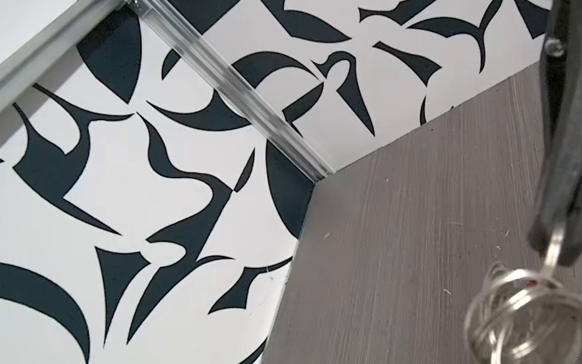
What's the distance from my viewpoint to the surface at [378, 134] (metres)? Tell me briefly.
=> From the lens, the surface at [378, 134] is about 0.835 m away.
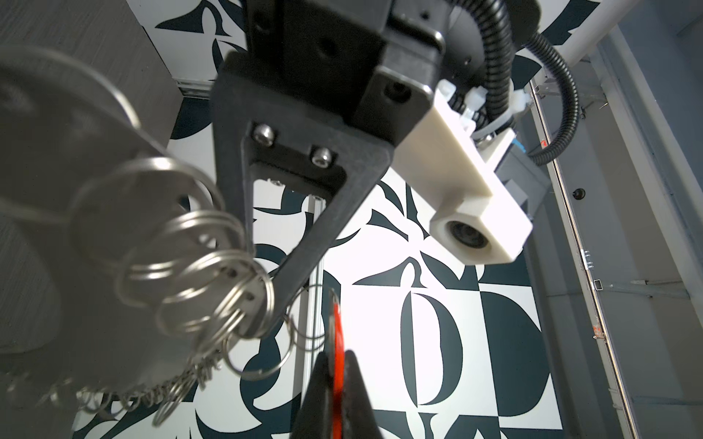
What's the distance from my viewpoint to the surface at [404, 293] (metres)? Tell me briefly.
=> From the lens, the surface at [404, 293] is about 0.580 m away.
